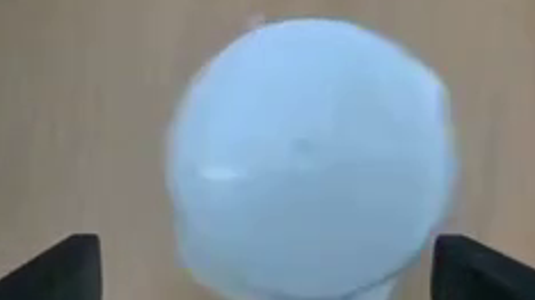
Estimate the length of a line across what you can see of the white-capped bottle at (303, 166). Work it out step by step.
Real size ≈ 3.7 cm
Endpoints: (187, 92), (426, 245)
Apparent size = sqrt((426 - 187)^2 + (245 - 92)^2) = 284 px
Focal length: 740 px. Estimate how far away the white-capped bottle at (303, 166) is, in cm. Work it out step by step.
Distance from the camera = focal length * real size / apparent size = 740 * 3.7 / 284 = 9.6 cm
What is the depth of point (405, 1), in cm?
18.6
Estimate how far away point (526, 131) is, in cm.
31.8
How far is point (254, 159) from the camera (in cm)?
9.5
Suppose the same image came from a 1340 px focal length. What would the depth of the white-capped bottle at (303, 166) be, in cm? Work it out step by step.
Distance from the camera = focal length * real size / apparent size = 1340 * 3.7 / 284 = 17.5 cm
